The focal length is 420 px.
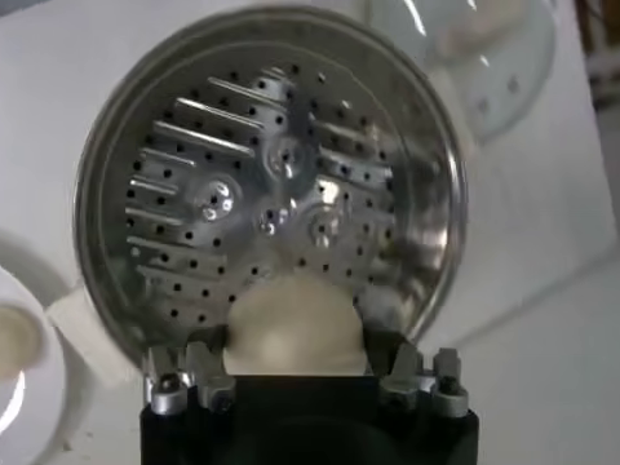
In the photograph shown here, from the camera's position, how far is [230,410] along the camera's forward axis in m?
0.144

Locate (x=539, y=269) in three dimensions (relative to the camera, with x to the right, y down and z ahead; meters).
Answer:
(0.347, 0.056, 0.672)

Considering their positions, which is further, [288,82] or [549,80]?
[549,80]

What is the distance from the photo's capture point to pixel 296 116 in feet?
1.208

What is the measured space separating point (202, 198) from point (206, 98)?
0.267 feet

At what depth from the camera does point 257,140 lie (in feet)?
1.180

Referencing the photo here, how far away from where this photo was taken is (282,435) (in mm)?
131

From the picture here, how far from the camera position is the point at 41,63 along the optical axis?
0.418 metres

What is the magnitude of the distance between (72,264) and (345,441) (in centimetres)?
43.0

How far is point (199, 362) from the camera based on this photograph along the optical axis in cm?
16.6

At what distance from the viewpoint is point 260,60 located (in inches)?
13.64

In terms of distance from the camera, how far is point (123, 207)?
0.331m

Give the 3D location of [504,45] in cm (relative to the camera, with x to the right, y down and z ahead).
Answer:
(25.5, -24.6, 58.1)

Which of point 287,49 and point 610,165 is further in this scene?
point 610,165

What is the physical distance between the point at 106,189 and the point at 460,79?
0.469 m

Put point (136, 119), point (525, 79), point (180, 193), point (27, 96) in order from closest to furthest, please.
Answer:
1. point (136, 119)
2. point (180, 193)
3. point (27, 96)
4. point (525, 79)

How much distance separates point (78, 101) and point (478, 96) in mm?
495

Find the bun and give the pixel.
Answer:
(295, 327)
